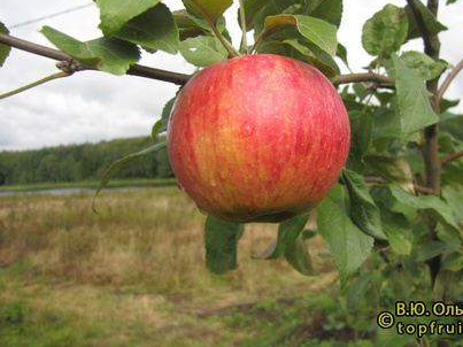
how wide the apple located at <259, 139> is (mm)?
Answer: 82 millimeters.
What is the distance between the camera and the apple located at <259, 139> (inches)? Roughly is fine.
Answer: 9 inches.
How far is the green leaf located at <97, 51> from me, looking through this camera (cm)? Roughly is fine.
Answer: 23 centimeters.
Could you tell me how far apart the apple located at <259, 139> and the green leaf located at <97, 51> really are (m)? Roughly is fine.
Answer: 0.08 meters.
